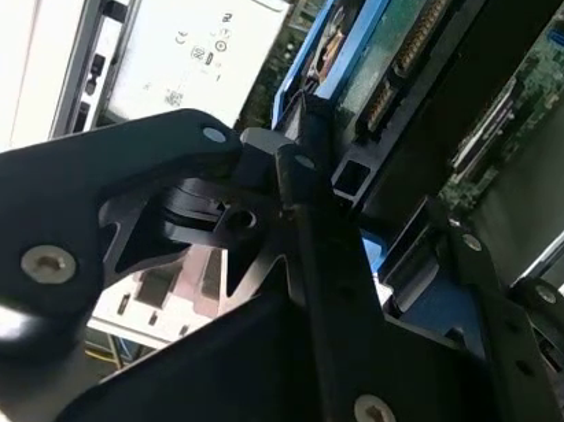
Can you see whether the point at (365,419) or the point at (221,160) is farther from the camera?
The point at (221,160)

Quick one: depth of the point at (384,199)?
5 inches

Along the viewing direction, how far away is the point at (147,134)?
4 inches

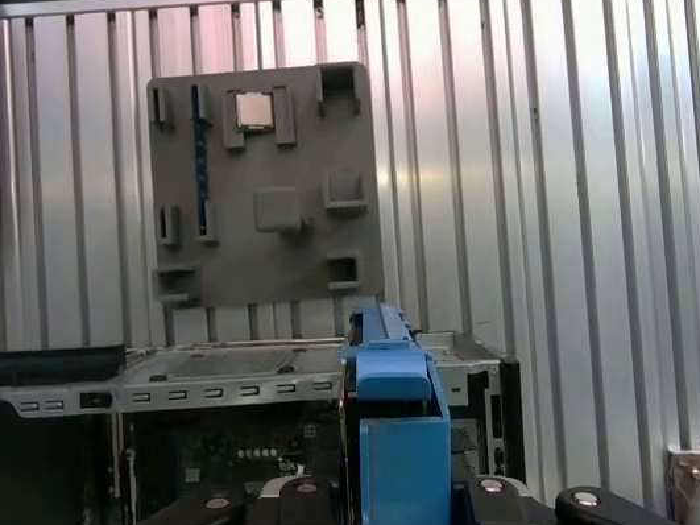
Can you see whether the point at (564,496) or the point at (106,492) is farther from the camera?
The point at (106,492)

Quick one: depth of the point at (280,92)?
19 inches

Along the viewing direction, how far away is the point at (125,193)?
19 inches

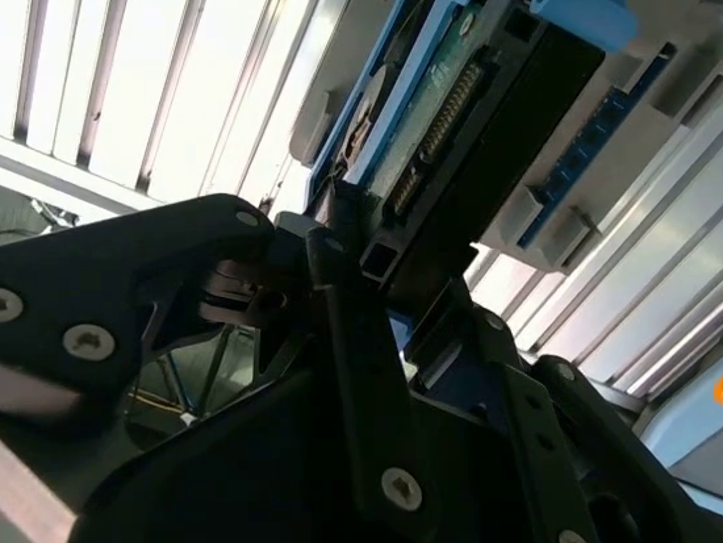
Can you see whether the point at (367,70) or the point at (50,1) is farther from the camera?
The point at (50,1)

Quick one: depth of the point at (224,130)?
13 inches

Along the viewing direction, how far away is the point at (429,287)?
5 inches

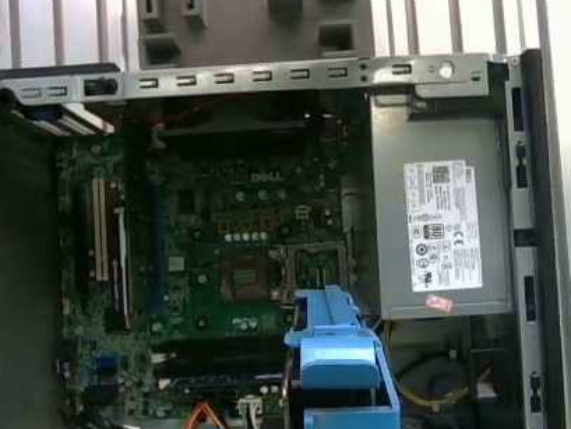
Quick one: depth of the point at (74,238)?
19 inches

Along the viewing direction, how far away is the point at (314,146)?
19 inches

